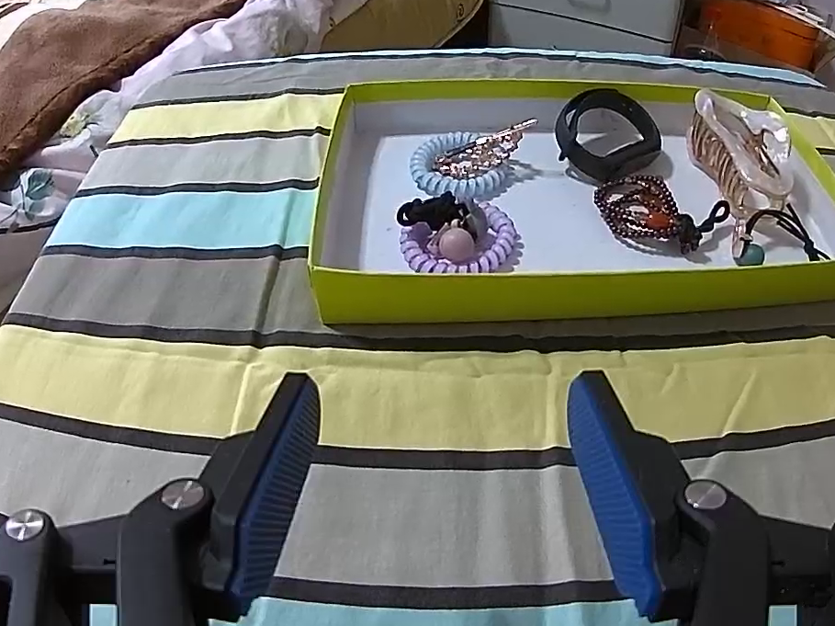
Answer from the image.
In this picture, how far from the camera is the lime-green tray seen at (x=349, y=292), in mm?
220 millimetres
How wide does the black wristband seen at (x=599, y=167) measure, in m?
0.056 metres
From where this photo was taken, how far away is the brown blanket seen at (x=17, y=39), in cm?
58.8 centimetres
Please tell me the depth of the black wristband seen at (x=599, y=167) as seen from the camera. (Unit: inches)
11.4 inches
